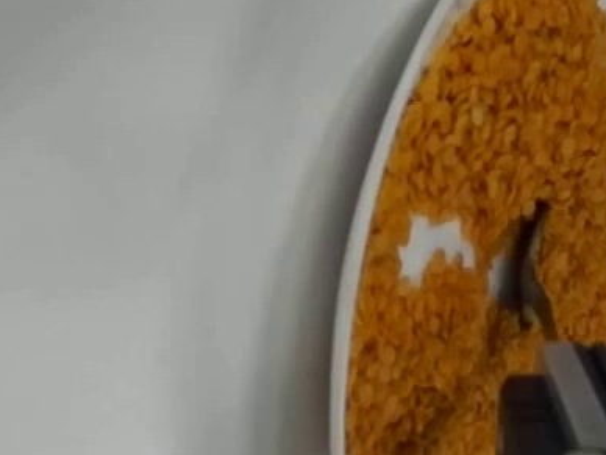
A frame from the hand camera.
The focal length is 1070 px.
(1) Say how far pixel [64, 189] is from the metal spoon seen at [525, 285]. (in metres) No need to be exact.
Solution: 0.13 metres
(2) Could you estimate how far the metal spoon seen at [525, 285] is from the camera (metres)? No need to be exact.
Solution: 0.25 metres
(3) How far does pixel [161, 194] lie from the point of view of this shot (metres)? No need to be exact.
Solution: 0.16 metres
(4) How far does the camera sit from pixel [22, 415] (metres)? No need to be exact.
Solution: 0.15 metres
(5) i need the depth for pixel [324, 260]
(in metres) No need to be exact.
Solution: 0.20 metres
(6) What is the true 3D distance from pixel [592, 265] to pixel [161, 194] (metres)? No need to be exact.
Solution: 0.15 metres
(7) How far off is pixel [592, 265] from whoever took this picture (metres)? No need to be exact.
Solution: 0.27 metres
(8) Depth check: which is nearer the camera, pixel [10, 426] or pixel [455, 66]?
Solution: pixel [10, 426]
